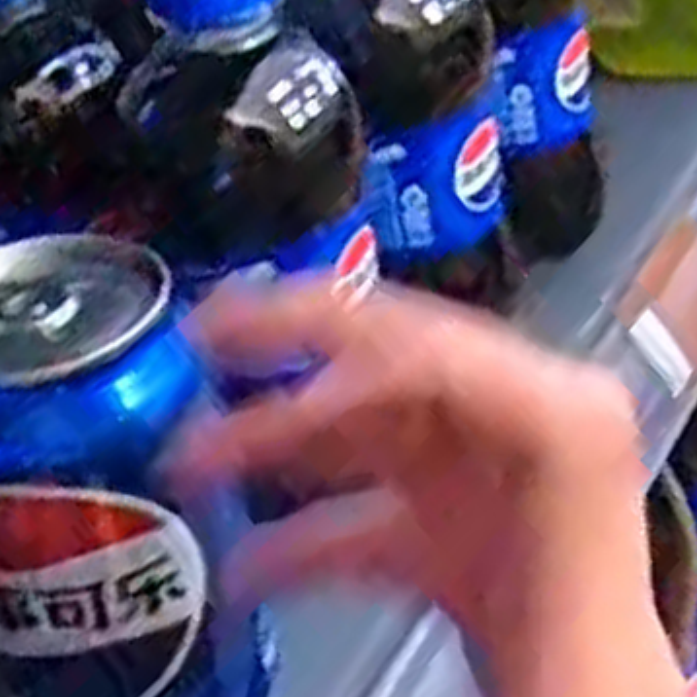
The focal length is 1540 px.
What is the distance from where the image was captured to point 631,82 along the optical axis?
0.628 m

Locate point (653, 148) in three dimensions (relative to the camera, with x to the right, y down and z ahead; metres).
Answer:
(0.127, -0.083, 0.634)

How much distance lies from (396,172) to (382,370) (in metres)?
0.214

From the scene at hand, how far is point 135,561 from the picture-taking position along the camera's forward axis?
326 mm

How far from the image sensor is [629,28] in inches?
24.24

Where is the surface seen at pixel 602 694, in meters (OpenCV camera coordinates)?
(0.036, 0.049, 0.219)

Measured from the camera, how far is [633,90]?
2.064ft

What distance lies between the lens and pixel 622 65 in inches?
24.66

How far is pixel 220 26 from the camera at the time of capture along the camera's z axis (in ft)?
1.244

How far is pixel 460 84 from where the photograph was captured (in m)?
0.433

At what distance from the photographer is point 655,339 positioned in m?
0.505

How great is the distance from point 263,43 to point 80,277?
0.086 meters

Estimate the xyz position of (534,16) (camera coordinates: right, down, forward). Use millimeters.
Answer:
(58, -105, 479)

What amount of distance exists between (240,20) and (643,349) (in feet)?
0.632

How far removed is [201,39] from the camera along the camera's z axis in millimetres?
382

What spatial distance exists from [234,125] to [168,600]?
119mm
